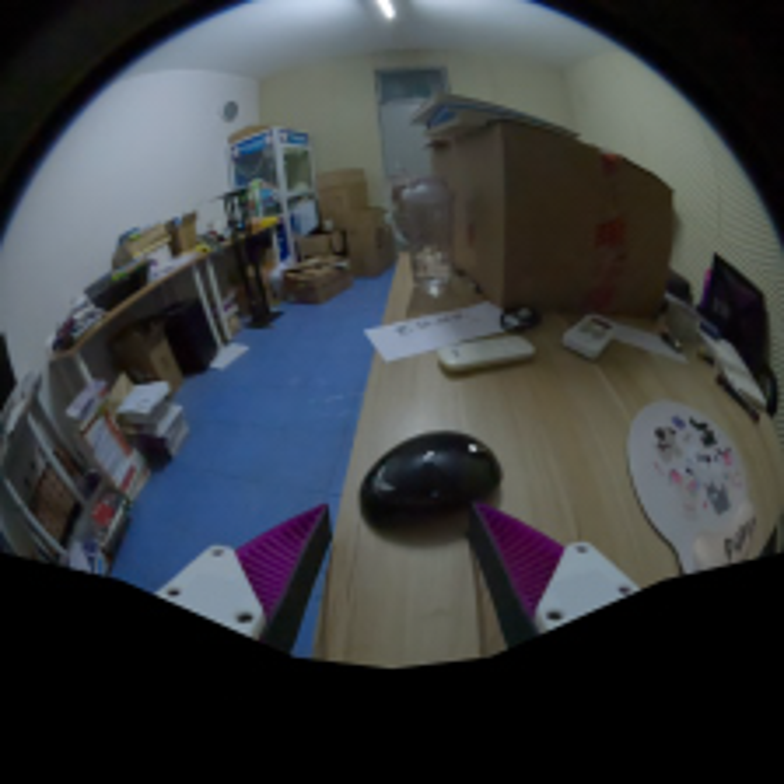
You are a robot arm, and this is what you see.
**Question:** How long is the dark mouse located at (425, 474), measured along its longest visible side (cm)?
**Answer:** around 9.9 cm

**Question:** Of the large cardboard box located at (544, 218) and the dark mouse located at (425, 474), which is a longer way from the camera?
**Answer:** the large cardboard box

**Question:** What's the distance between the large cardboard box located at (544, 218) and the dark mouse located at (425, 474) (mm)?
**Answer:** around 400 mm

